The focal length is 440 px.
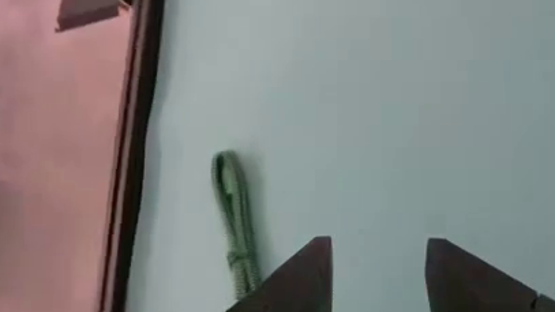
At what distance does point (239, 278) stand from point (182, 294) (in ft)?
0.197

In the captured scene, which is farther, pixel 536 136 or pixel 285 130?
pixel 285 130

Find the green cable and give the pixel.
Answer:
(232, 224)

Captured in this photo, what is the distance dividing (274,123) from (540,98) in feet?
0.634

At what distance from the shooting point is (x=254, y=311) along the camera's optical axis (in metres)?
0.067

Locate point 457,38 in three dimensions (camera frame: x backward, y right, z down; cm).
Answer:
(-29.0, 12.2, -8.0)

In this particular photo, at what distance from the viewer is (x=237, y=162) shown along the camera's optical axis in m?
0.366

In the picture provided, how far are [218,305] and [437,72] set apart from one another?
0.235 metres

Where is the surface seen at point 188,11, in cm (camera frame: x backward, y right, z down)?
(-44.3, -8.2, -13.7)

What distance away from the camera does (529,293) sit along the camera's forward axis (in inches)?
2.71

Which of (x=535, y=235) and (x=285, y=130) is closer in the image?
(x=535, y=235)

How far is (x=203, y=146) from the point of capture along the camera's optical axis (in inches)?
15.41

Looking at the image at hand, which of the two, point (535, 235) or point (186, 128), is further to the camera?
point (186, 128)

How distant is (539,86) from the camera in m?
0.253

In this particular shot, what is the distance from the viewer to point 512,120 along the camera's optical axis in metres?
0.257

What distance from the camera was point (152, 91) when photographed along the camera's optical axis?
44.0 cm

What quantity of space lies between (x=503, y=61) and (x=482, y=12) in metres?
0.040

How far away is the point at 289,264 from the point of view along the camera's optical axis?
8.8cm
